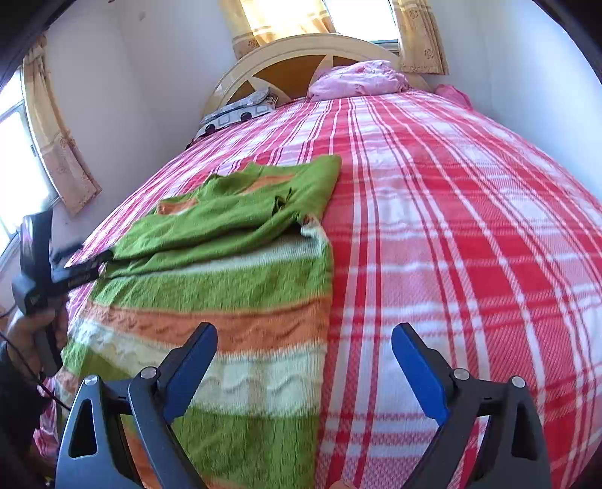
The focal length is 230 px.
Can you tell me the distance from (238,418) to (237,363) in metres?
0.036

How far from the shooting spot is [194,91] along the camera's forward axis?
4.703 ft

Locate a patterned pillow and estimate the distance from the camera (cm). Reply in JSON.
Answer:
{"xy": [241, 109], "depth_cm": 126.8}

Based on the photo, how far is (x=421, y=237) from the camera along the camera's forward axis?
0.172 m

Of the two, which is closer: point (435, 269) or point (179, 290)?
point (435, 269)

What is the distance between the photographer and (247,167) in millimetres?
387

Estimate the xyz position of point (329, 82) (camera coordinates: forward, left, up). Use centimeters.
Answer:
(102.9, -15.2, 100.3)

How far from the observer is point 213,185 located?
359mm

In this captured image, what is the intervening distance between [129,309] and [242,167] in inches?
14.20

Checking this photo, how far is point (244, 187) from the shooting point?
347mm

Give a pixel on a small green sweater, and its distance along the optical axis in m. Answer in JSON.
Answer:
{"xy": [233, 271], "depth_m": 0.196}

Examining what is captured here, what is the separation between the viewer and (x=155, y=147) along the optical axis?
168.0 cm

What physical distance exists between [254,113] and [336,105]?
688 mm

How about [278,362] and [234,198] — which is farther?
[234,198]

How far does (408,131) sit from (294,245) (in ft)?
1.250

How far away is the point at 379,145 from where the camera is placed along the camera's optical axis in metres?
0.357

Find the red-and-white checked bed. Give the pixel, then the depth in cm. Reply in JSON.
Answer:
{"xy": [452, 233], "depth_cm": 16.5}

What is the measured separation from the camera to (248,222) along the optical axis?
232 millimetres

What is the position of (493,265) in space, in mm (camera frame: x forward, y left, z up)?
(129, -143, -5)
